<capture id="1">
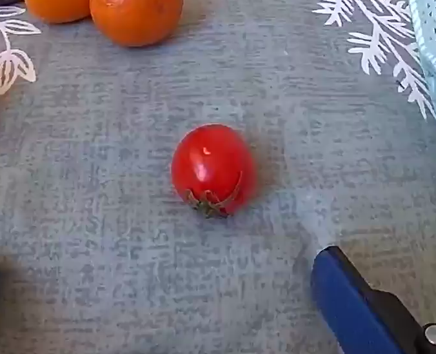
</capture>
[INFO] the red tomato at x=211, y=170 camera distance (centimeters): 11.1
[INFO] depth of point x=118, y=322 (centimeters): 10.2
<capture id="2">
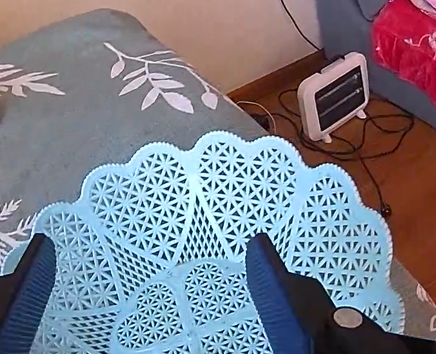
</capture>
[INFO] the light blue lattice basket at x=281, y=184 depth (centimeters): 22.9
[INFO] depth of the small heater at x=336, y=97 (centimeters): 132.2
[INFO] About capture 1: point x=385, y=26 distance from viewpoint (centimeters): 18.7
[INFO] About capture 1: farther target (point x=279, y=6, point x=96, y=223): point x=279, y=6
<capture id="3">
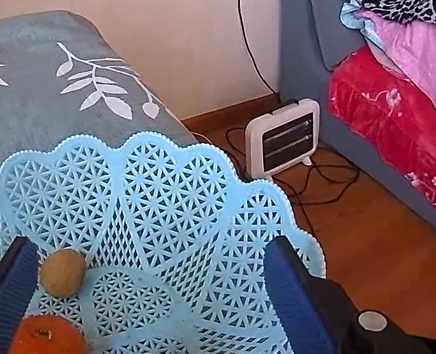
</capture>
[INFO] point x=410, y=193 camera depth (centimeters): 123.4
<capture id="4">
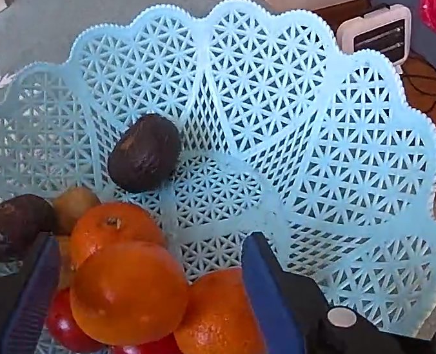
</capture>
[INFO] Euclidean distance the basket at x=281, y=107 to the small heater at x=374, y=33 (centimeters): 115.8
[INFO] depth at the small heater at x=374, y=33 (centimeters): 115.6
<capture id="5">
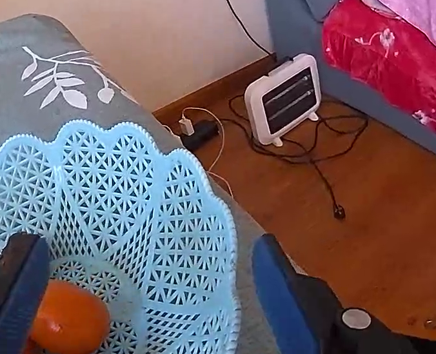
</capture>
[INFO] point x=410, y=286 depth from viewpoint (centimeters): 92.9
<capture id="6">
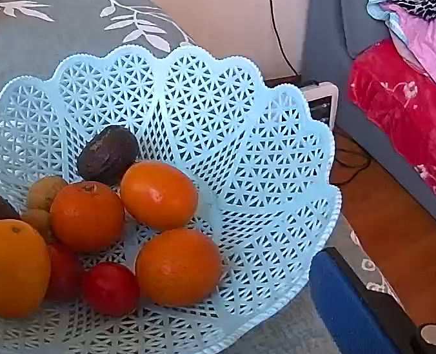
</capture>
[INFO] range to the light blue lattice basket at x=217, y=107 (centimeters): 25.6
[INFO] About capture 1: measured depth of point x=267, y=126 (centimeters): 14.5
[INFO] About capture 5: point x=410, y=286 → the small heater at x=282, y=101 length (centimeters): 72.9
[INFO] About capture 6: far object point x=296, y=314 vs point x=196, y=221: point x=196, y=221
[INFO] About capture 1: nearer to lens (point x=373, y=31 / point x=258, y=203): point x=258, y=203
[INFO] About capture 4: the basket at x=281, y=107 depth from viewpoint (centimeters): 19.1
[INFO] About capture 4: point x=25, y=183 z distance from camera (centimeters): 19.4
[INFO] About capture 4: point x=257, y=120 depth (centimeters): 19.9
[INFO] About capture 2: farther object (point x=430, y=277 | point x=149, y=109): point x=430, y=277
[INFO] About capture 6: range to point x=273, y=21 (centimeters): 152.8
